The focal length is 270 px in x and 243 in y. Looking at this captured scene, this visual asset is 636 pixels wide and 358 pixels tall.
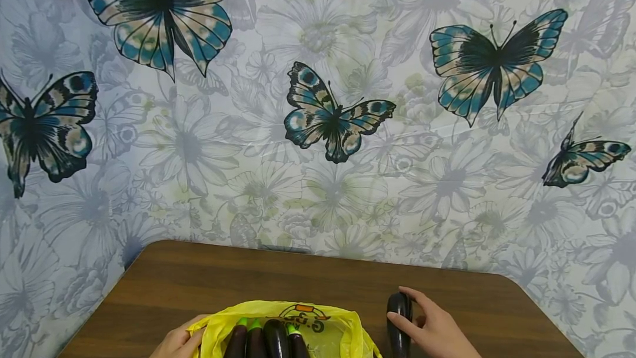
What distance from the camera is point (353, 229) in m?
0.713

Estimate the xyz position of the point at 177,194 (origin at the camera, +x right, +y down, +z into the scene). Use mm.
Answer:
(-343, 43, 643)

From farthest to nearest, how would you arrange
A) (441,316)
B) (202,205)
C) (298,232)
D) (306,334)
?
1. (298,232)
2. (202,205)
3. (306,334)
4. (441,316)

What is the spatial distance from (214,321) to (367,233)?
0.424 meters

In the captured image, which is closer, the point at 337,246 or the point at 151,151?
the point at 151,151

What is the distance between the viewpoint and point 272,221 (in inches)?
27.94

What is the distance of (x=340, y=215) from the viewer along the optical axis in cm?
69.7

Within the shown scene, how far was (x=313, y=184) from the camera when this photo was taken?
65.6 centimetres

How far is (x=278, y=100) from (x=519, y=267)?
0.867 m

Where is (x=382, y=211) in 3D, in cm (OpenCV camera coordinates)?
(15.8, 8.9, 68.2)

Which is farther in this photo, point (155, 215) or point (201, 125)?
point (155, 215)

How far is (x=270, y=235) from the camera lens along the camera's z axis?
730mm

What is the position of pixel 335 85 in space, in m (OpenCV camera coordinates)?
(0.034, -0.203, 0.545)

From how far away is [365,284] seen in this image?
2.147 ft

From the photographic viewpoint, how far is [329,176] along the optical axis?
2.049 ft

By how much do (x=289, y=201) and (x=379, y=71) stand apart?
0.378m

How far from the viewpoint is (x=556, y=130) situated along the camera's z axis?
1.968 ft

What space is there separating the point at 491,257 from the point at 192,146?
33.97 inches

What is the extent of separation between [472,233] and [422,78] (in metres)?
0.471

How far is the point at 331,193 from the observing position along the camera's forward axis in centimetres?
64.6

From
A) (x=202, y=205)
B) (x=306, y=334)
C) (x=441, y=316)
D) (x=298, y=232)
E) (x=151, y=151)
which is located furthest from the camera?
(x=298, y=232)

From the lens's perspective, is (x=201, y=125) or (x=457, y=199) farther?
(x=457, y=199)

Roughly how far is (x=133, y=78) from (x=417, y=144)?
1.913 ft
